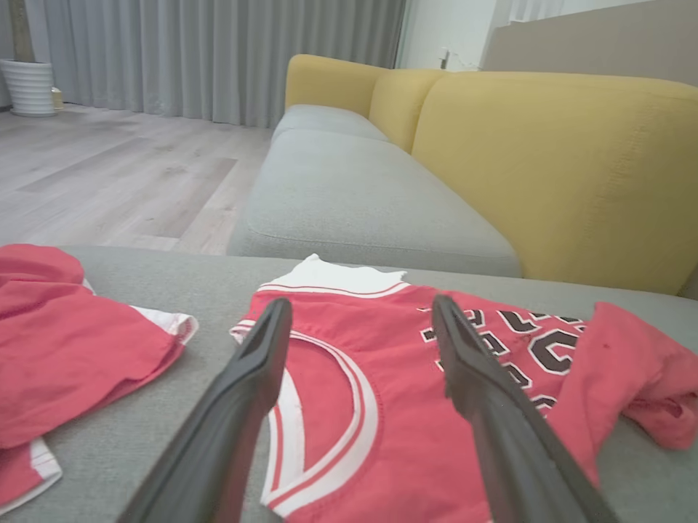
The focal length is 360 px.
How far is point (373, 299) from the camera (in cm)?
35.5
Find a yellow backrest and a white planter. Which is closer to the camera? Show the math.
Yellow backrest: pixel (577, 167), depth ≈ 63.2 cm
White planter: pixel (28, 87), depth ≈ 240.2 cm
Compare the depths: 63.2 < 240.2
Closer: yellow backrest
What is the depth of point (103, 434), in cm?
20.5
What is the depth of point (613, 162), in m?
0.58
